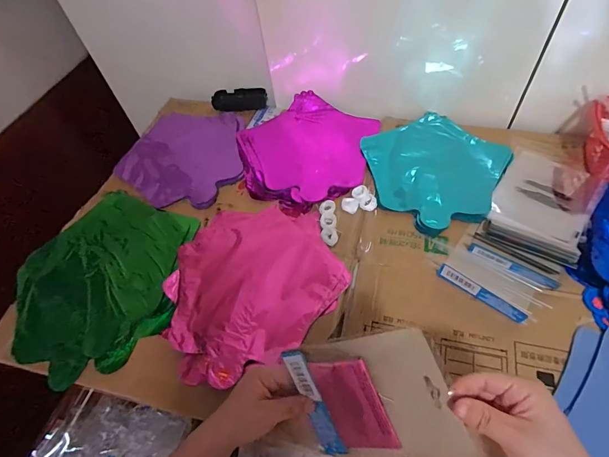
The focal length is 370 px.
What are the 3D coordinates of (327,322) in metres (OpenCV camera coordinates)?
(0.031, 0.123, 0.481)

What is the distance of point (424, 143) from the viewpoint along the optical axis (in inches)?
25.44

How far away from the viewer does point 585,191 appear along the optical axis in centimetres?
56.5

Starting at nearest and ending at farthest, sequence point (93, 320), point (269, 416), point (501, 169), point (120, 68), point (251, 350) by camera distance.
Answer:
point (269, 416)
point (251, 350)
point (93, 320)
point (501, 169)
point (120, 68)

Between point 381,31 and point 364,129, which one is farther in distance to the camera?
point 364,129

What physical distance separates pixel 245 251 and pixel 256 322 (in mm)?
112

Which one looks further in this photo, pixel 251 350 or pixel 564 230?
pixel 564 230

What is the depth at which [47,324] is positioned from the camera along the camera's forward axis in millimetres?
518

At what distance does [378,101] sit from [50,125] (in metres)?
0.767

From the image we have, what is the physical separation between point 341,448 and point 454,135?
1.743 ft

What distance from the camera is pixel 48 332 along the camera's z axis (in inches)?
20.10

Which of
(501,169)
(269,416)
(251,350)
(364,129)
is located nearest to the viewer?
(269,416)

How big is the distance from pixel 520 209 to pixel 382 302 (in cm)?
25.5

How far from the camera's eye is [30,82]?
3.335 ft

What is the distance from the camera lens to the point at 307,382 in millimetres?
358

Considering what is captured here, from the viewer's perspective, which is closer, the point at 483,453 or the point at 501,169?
the point at 483,453

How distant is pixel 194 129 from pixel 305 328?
0.471 m

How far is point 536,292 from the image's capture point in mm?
468

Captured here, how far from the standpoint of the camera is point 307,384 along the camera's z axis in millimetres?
358

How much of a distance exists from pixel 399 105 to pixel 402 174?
16.7 centimetres

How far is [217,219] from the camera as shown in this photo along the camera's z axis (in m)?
0.594

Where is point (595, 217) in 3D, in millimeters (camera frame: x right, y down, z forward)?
(425, -17, 526)

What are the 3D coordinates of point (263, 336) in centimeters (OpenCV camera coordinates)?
(-5.2, 13.9, 47.0)
